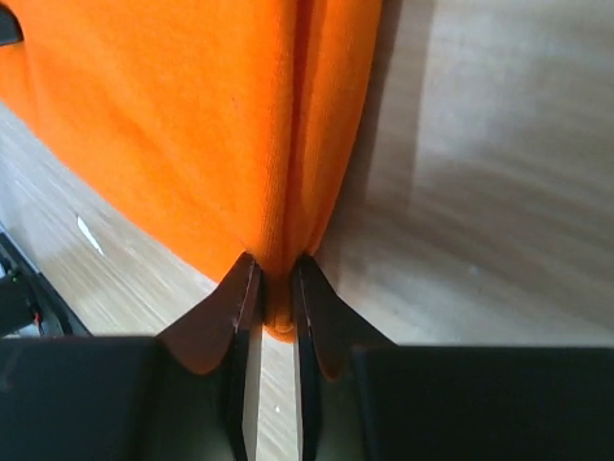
how far away is point <221, 455> from the camera in this shot
approx. 6.8 cm

what is distance of point <608, 77> to the camera
approx. 8.4 cm

Which one is more distant from the lens: point <151, 47> or point <480, 305>?
point <151, 47>

How far is point <256, 185> from where the picture was taken?
approx. 14.1 cm

